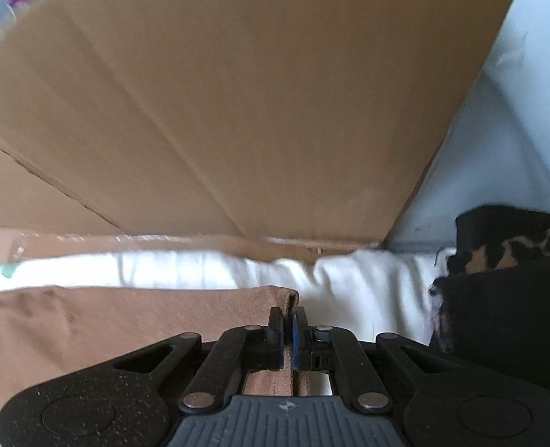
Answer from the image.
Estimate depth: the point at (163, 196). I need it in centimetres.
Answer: Roughly 17.2 centimetres.
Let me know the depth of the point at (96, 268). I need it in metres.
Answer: Its depth is about 0.232 metres.
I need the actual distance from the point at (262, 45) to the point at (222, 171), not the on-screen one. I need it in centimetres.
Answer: 7.6 centimetres or so.
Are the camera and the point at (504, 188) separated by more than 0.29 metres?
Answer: No.
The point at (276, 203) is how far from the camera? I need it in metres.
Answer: Depth: 0.171 metres.
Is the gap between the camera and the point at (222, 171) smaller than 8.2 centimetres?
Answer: No.
